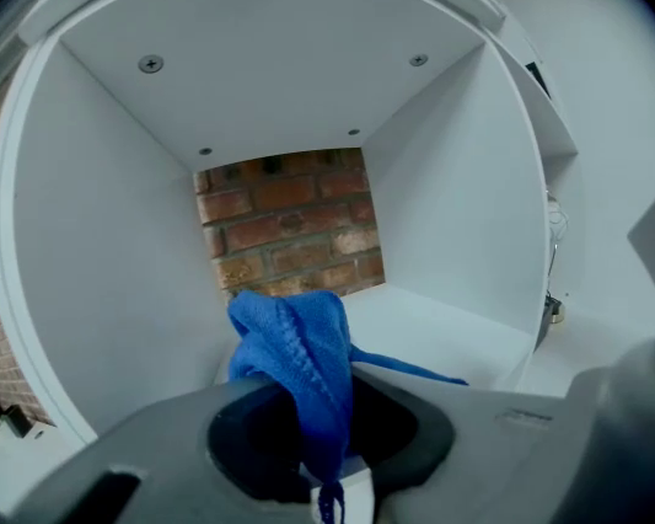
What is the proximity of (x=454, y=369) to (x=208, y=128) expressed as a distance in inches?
11.35

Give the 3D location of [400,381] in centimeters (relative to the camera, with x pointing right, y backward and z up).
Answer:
(3.4, -7.3, -5.5)

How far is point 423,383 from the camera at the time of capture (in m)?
0.068

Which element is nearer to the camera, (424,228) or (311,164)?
(424,228)

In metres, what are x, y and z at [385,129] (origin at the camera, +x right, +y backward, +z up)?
(0.076, -0.213, 0.173)

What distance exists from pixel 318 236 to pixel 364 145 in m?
0.177

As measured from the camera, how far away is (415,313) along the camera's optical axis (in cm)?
19.8

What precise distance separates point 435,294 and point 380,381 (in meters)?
0.172

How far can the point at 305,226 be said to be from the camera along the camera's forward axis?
0.347m

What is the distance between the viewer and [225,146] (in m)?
0.182

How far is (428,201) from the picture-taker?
0.190 m

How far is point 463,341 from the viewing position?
128 mm

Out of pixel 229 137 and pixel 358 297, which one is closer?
pixel 229 137

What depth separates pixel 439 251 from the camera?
19.3 cm

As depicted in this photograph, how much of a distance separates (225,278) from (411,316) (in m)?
0.306

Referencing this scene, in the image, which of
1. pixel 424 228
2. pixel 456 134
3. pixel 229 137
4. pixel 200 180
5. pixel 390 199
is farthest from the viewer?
pixel 200 180

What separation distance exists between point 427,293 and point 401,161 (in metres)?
0.169

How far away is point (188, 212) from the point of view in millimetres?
185

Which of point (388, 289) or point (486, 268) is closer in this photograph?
point (486, 268)

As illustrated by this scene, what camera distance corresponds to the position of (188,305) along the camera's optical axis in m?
0.140

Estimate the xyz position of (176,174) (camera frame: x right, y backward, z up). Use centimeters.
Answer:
(-16.4, -16.0, 10.0)

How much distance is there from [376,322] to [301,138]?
0.243 m

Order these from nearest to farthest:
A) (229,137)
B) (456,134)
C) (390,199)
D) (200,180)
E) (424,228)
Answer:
(456,134) → (229,137) → (424,228) → (390,199) → (200,180)
